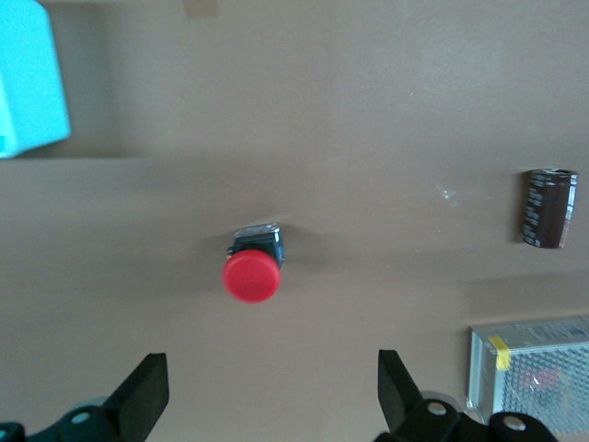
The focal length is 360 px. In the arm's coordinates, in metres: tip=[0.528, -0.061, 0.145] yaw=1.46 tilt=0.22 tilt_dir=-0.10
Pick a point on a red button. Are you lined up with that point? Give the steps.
Red button: pixel (250, 272)
Where the gripper would land: (283, 258)
Error right in the picture ≈ -0.021 m
Error up in the picture ≈ 0.007 m, after correcting for the viewing angle (in raw pixels, the point is below the landing spot)
Picture right, in the arm's axes = (cos(yaw), sin(yaw)) = (cos(1.46), sin(1.46)) = (0.111, 0.994)
Picture up, in the arm's axes = (-sin(yaw), cos(yaw)) = (-0.994, 0.111)
Move = error right * picture right + error up * picture up = -0.021 * (0.111, 0.994) + 0.007 * (-0.994, 0.111) = (-0.009, -0.020) m
New position = tip + move = (0.528, -0.061) + (-0.009, -0.020) = (0.519, -0.081) m
Length of the move = sqrt((-0.009)^2 + (-0.020)^2) = 0.022 m
Lined up (within 0.02 m)? 0.022 >= 0.02, so no
